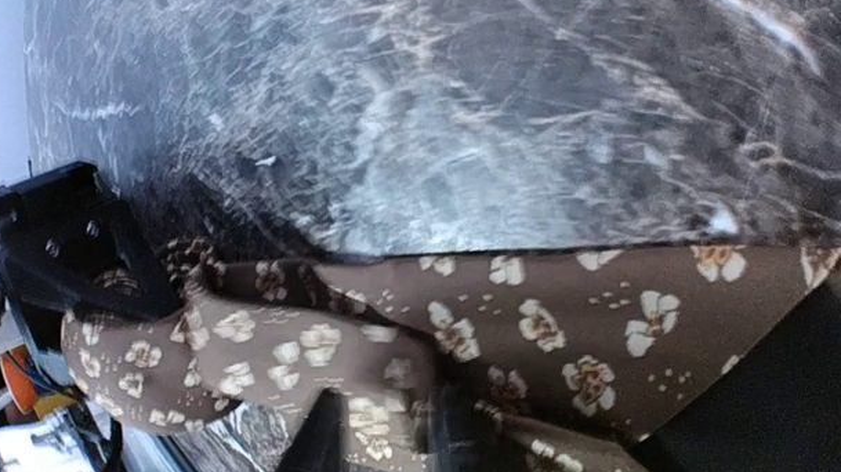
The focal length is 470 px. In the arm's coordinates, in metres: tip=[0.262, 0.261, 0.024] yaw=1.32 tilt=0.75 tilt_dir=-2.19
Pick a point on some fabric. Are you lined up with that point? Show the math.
Fabric: at (582, 349)
Where the gripper would land if it went straight down: (423, 381)
Offset right in the image ≈ 0.035 m
Offset up in the image ≈ 0.023 m
Image right, in the arm's axes = (cos(yaw), sin(yaw)) = (cos(1.32), sin(1.32)) = (0.248, 0.969)
Image up, in the arm's axes = (-sin(yaw), cos(yaw)) = (-0.969, 0.248)
Move = offset right × image right + offset up × image up = 0.035 × (0.248, 0.969) + 0.023 × (-0.969, 0.248) = (-0.014, 0.040) m
Goal = tip + move = (0.262, 0.261) + (-0.014, 0.040) = (0.248, 0.301) m
Length of the move = √((-0.014)² + 0.040²) = 0.042 m
Lined up (within 0.02 m)? 0.042 ≥ 0.02, so no
